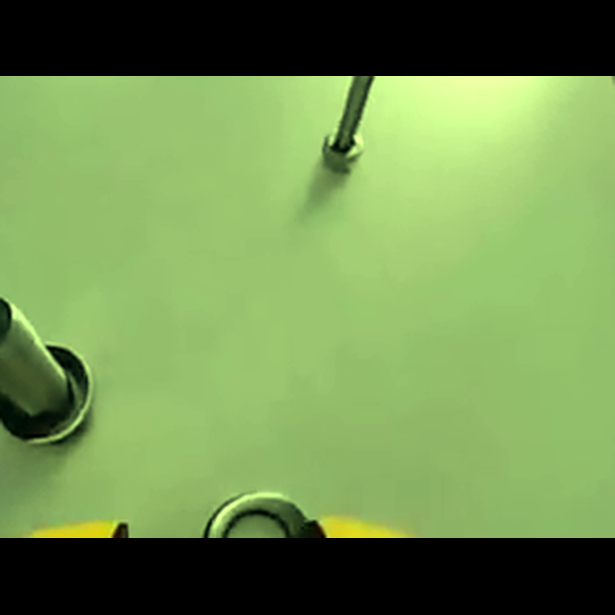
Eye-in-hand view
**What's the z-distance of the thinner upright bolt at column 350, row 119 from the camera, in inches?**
8.3 inches.

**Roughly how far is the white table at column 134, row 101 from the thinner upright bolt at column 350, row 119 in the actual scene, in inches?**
4.8 inches.

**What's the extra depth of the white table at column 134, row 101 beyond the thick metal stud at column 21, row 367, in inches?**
5.1 inches.

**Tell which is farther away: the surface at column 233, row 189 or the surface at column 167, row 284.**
The surface at column 233, row 189.

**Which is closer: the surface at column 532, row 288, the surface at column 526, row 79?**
The surface at column 532, row 288.

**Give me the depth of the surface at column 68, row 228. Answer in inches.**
7.5 inches.

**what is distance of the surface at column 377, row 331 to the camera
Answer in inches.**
7.7 inches.

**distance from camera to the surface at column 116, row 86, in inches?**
9.5 inches.

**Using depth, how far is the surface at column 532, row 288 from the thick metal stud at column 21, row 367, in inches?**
9.0 inches.

